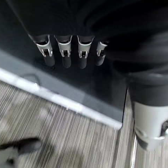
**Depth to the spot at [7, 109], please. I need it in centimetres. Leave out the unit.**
52.4

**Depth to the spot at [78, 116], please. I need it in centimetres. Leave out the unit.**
67.5

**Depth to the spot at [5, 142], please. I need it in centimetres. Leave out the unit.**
47.9

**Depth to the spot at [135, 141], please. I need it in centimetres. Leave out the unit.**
59.1

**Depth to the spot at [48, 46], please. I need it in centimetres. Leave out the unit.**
12.8

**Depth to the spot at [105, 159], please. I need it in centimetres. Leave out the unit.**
66.5

